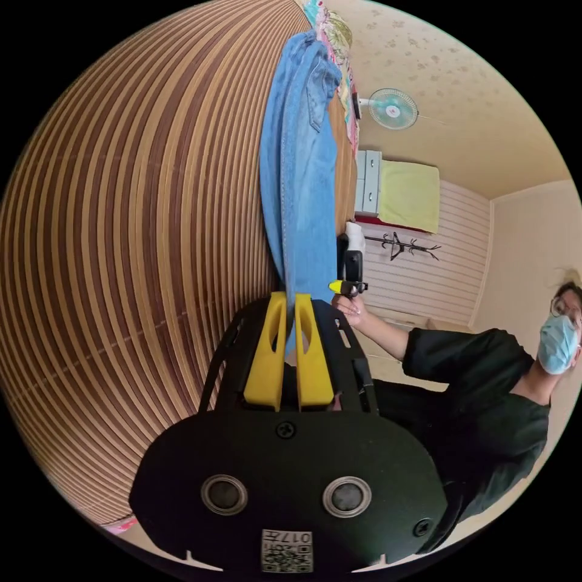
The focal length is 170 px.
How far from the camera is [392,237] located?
2.26 meters

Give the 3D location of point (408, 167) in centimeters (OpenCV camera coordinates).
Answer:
(161.8, -180.7, 165.9)

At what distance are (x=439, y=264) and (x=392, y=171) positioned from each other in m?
1.59

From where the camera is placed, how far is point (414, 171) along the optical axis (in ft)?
5.40

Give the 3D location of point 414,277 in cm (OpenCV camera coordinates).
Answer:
(194.8, -31.0, 235.7)

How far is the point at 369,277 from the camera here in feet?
8.71

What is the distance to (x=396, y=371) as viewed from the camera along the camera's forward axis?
1.24 m

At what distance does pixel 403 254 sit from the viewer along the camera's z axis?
90.93 inches

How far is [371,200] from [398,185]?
1.743ft

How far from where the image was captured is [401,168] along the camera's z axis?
1708 millimetres

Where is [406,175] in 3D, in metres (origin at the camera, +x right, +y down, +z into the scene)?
(1.573, -1.685, 1.716)

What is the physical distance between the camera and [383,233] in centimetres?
230.8

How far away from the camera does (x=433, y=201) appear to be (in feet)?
5.56

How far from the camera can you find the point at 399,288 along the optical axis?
2512 millimetres
